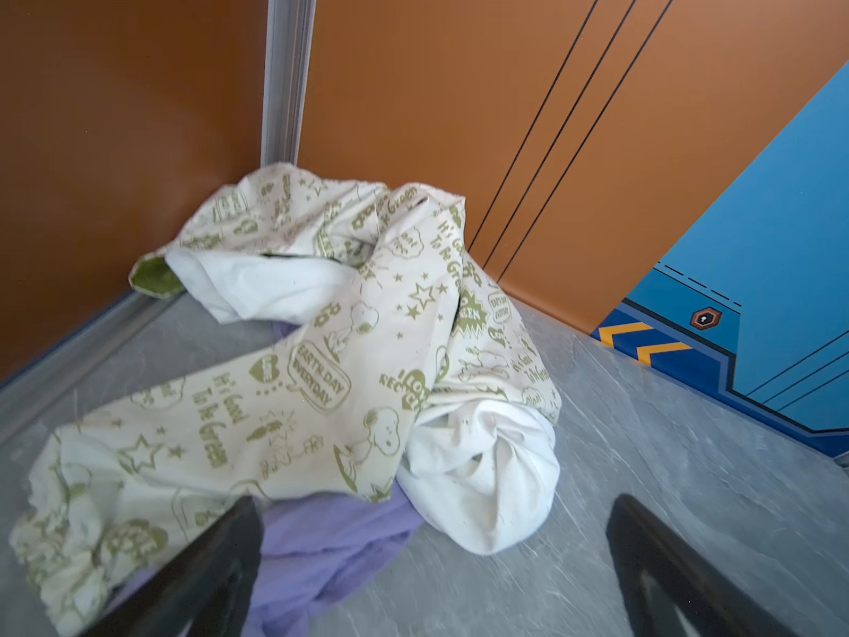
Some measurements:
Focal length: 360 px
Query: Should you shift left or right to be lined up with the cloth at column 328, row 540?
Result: left
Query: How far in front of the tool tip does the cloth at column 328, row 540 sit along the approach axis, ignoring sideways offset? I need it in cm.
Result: around 10.0 centimeters
